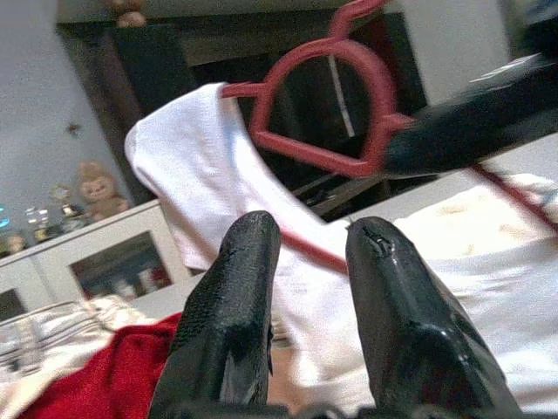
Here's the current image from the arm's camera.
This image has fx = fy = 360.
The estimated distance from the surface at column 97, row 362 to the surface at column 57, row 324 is 8.8 cm.
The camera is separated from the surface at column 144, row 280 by 118.5 cm.
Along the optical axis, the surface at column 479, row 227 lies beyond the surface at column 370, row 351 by 28.0 cm.
